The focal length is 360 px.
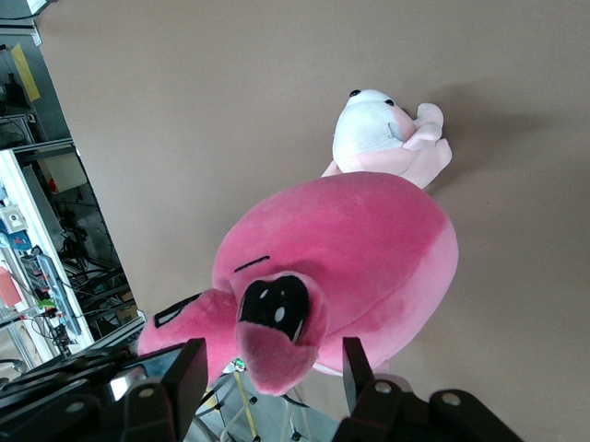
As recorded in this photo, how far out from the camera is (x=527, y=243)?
493 mm

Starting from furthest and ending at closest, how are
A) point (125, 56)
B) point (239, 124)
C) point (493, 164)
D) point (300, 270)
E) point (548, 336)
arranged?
point (125, 56), point (239, 124), point (548, 336), point (493, 164), point (300, 270)

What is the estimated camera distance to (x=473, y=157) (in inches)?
19.57

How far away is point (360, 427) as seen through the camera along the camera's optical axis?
3.45 inches

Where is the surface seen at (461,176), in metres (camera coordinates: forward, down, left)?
(0.517, -0.067, -0.239)

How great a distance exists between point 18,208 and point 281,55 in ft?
8.372

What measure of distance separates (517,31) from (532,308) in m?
0.376

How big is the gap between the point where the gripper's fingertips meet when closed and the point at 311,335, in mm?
19

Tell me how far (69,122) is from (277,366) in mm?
1497

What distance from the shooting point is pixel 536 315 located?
0.519 metres

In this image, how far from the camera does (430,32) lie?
47.2 centimetres

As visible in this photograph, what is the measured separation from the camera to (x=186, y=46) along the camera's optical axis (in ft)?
2.543

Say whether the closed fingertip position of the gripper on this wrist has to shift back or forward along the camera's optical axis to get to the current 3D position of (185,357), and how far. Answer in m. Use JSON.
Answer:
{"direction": "back", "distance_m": 0.027}

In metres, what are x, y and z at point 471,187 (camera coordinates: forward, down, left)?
(0.513, -0.051, -0.252)

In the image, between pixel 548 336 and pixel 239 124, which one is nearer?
pixel 548 336

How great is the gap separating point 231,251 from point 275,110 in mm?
507

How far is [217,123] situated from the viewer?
802mm

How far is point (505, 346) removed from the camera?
56.7 cm

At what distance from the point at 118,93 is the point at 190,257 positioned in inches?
20.60

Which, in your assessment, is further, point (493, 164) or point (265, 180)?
point (265, 180)

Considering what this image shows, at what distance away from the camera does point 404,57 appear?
50.5 centimetres

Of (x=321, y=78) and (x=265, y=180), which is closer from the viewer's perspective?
(x=321, y=78)

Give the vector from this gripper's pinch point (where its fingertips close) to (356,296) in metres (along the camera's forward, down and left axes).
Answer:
(0.031, -0.020, -0.043)

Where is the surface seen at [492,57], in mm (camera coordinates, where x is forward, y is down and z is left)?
(440, -206, -244)

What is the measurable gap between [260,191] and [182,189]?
0.311 m

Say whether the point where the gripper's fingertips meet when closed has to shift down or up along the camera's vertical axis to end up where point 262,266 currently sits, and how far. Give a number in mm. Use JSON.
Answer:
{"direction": "up", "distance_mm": 33}

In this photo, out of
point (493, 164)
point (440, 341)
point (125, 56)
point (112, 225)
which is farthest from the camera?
point (112, 225)
